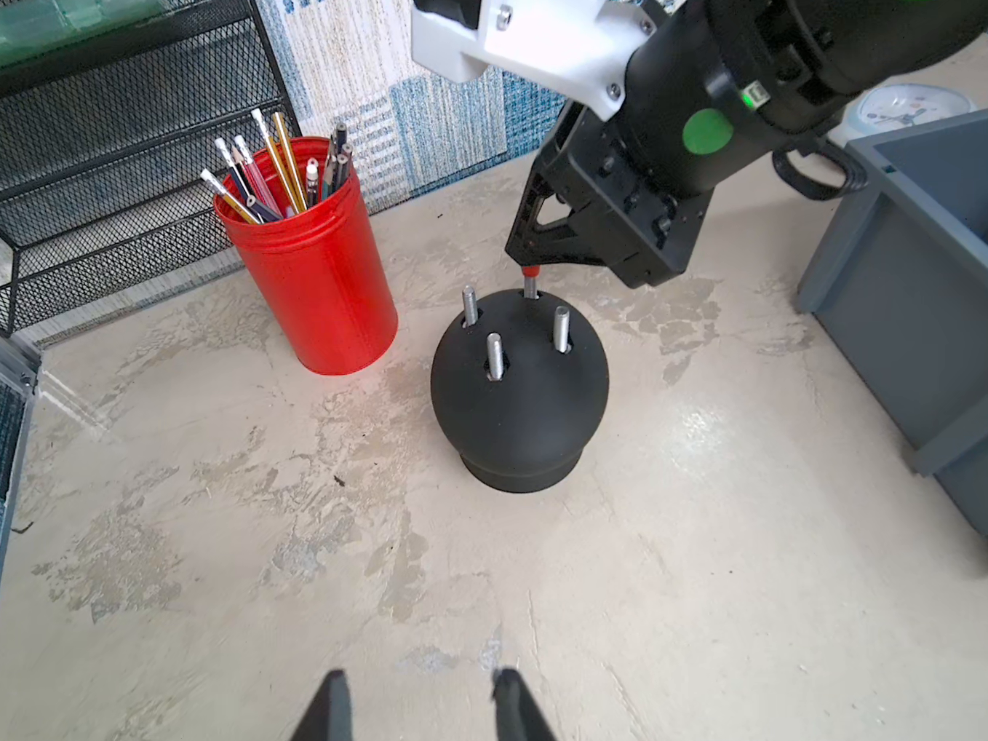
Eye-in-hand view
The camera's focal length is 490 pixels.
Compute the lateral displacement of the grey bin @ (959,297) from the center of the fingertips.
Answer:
0.296 metres right
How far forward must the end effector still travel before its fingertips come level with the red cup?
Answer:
0.311 metres
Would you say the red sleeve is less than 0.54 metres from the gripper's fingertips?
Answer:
Yes
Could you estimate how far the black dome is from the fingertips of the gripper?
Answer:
0.198 metres
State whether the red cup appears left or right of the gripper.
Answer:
Left
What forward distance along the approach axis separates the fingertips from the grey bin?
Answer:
0.207 metres
